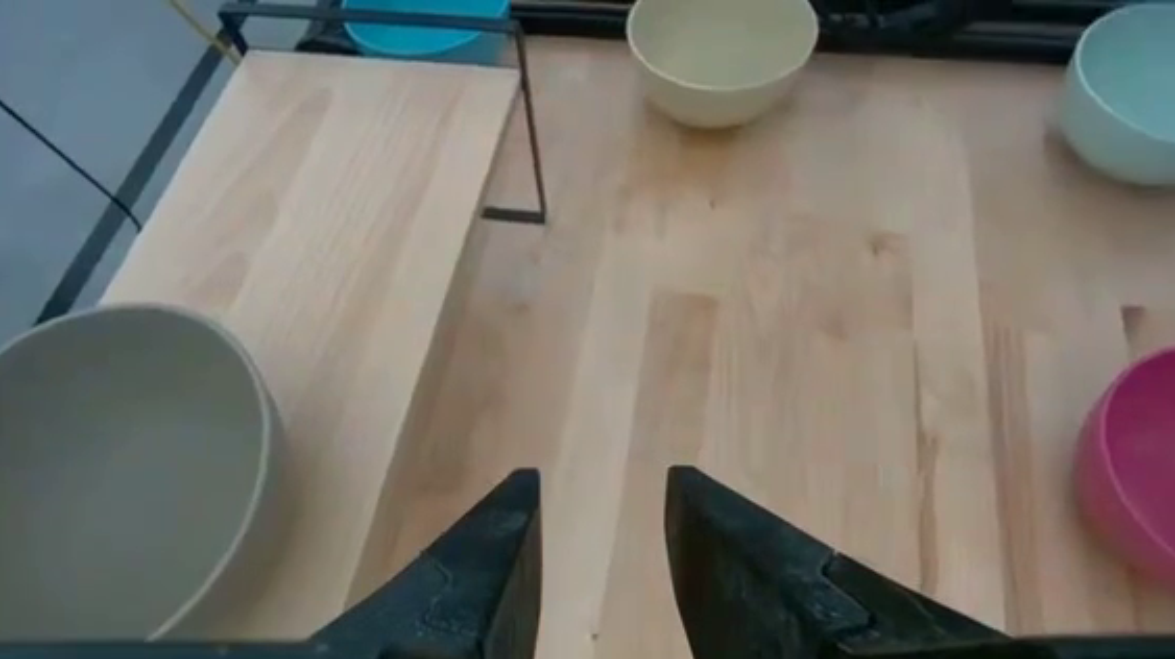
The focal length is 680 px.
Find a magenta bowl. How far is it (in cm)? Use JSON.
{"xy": [1144, 438], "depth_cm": 41.9}
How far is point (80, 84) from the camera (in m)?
2.02
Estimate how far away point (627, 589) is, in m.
0.42
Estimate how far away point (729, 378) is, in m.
0.48
